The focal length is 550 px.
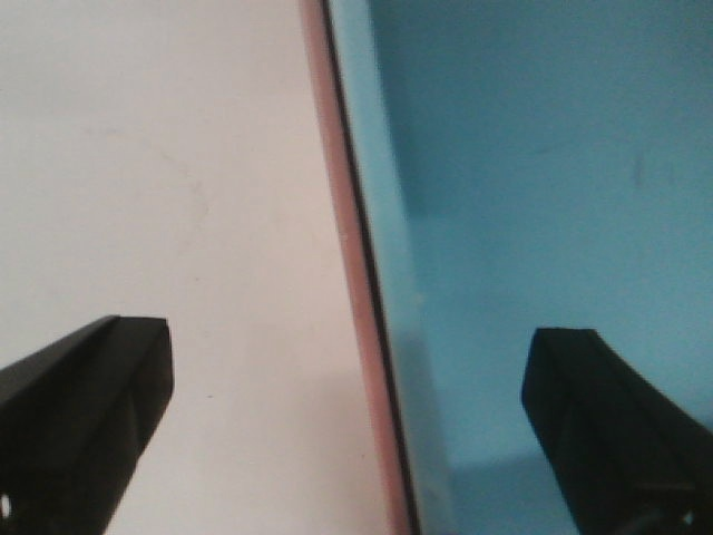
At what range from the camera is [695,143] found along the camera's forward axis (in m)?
0.182

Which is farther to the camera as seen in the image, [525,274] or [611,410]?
[525,274]

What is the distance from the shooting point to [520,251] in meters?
0.194

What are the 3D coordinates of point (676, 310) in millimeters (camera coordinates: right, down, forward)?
(112, 23, 187)

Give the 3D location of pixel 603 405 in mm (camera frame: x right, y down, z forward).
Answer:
(42, 27, 91)

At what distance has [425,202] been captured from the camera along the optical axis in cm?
22.6

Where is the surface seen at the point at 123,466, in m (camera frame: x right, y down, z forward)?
(-0.038, 0.038, 0.094)

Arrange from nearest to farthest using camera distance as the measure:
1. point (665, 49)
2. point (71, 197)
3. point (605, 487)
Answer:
point (605, 487), point (665, 49), point (71, 197)

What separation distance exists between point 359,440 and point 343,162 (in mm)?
171

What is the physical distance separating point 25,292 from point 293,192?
12.9 centimetres

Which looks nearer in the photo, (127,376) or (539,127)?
(127,376)

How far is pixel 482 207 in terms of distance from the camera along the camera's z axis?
20.4 centimetres

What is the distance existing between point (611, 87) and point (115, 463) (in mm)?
174

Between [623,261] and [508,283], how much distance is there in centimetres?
3.8

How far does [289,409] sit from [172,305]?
0.231 feet

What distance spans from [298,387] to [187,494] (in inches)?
2.63

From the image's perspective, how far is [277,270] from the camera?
259mm

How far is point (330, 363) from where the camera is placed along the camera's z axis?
252mm

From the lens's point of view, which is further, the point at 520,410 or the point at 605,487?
the point at 520,410

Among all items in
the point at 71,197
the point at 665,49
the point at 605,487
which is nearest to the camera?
the point at 605,487

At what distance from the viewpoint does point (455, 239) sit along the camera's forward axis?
0.714 ft

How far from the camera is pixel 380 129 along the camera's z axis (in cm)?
11.0

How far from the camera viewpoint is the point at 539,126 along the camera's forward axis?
0.185 meters
